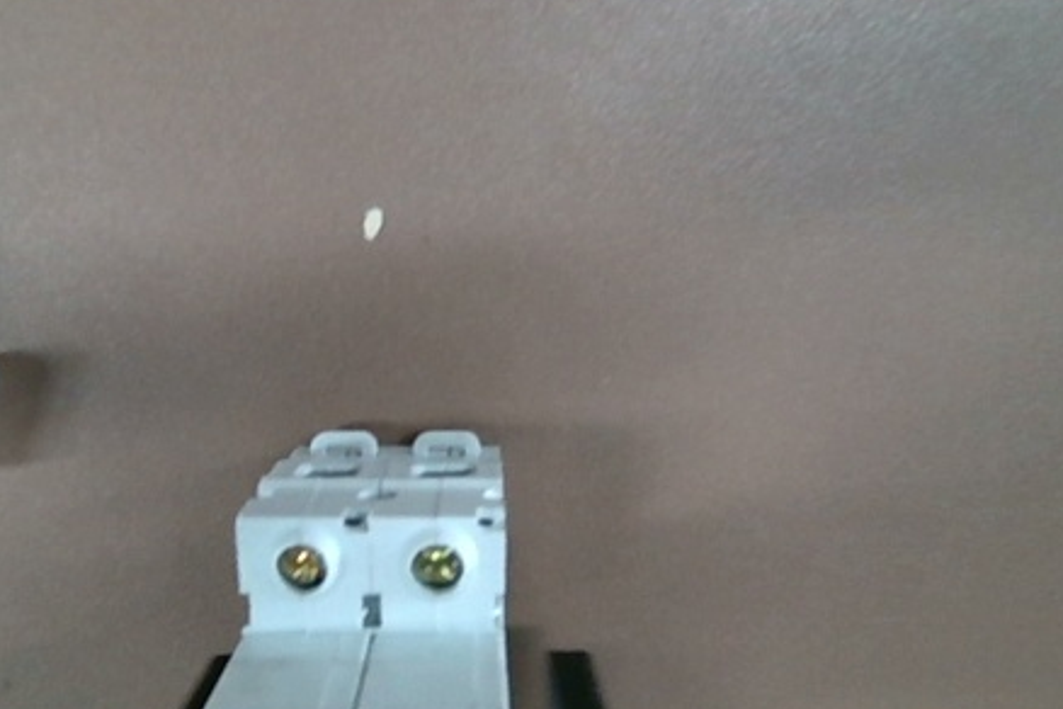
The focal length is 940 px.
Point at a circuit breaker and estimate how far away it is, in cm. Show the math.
Position in the image: (367, 681)
Endpoints: (217, 682), (508, 682)
Span in pixels = 508 − 217 = 291 px
Real span ≈ 3.5 cm
Distance = focal length × real span ÷ span in pixels = 940 × 3.5 ÷ 291 = 11.3 cm
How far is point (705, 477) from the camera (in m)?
0.16
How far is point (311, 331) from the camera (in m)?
0.16
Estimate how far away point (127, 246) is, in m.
0.16
